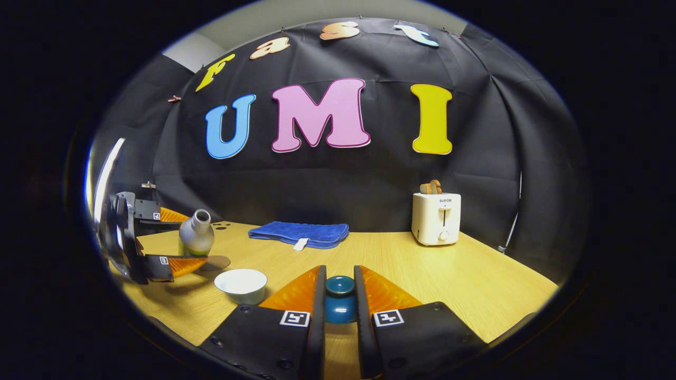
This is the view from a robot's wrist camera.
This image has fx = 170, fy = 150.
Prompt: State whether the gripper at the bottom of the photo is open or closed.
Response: Partly open

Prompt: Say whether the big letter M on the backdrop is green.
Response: No, the big letter M is pink.

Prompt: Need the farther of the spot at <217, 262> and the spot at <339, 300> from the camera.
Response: The spot at <217, 262>.

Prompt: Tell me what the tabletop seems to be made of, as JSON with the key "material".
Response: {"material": "wood"}

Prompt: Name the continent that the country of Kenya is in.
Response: Africa

